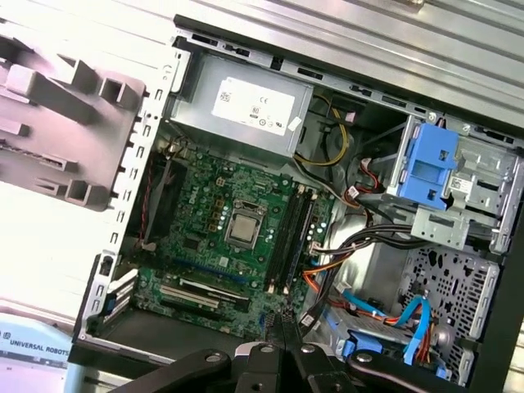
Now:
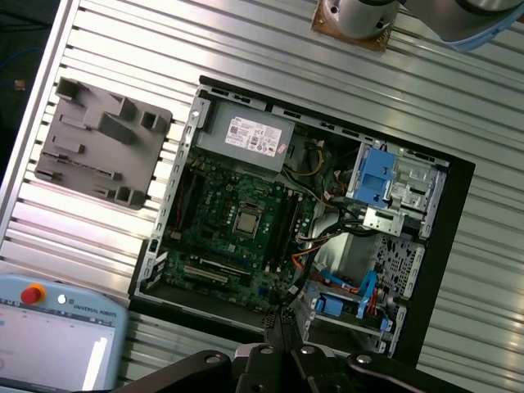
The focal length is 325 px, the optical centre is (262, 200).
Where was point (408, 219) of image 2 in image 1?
[474, 225]
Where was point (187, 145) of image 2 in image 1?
[157, 117]
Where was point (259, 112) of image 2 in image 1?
[263, 71]
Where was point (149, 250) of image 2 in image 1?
[100, 272]
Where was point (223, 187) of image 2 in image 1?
[212, 182]
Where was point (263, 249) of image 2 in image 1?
[265, 263]
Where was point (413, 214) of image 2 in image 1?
[481, 219]
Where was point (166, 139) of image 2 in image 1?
[138, 118]
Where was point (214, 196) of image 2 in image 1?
[200, 192]
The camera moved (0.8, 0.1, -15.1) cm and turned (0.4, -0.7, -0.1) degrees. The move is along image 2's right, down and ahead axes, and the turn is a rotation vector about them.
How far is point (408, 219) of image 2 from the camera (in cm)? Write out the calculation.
Match in image 1: (474, 225)
Lens distortion: small
Without the rotation = (474, 225) rotated by (-0.4, 0.7, 0.1) degrees = (480, 228)
Parallax in x = 480 - 408 = 72 px
Pixels from centre = 480 - 262 = 218 px
Depth = (focal length · move right - pixels from centre · move ahead) / parallax = (325 · 0.8 - 218 · (-15.1)) / 72 = (260 - (-3291.8)) / 72 = 3551.8 / 72 = 49.3 cm
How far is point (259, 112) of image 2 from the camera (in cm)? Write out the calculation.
Match in image 1: (263, 71)
Lens distortion: small
Without the rotation = (263, 71) rotated by (-0.4, 0.7, 0.1) degrees = (267, 74)
Parallax in y = 74 - 112 = -38 px
Pixels from centre = 74 - 200 = -126 px
Depth = (focal length · move down - pixels from centre · move ahead) / parallax = (325 · 0.1 - (-126) · (-15.1)) / (-38) = (32.5 - 1902.6) / (-38) = -1870.1 / (-38) = 49.2 cm
